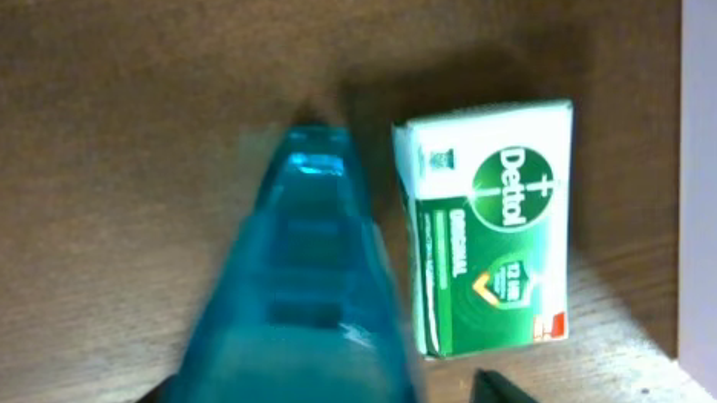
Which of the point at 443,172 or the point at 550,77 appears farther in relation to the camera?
the point at 550,77

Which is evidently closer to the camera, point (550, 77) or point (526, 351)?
point (550, 77)

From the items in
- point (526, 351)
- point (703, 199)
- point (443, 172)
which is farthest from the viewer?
point (526, 351)

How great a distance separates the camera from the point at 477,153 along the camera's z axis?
0.16 m

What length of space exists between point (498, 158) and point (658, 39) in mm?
76

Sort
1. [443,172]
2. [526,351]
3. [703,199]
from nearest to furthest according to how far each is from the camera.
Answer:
[443,172] → [703,199] → [526,351]

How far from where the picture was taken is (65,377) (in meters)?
0.20

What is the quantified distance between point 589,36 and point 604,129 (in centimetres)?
3.4

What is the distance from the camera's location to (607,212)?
7.69 inches

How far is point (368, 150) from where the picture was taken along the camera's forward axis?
0.18 m

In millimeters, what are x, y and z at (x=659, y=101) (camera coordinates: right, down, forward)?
(108, -36, 184)

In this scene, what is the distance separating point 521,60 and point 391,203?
0.222 feet

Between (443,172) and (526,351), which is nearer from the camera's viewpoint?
(443,172)

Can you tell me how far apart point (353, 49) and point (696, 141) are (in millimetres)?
124

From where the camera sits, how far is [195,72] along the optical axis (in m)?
0.17

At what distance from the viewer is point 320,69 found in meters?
0.17

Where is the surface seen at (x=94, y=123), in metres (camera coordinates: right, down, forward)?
(-0.095, -0.028, 0.176)

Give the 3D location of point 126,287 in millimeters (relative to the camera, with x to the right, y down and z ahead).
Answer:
(-93, 34, 194)

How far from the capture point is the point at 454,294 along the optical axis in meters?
0.17

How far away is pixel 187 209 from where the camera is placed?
186 mm

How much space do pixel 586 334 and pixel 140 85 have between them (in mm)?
202

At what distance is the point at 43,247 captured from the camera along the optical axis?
0.19 metres
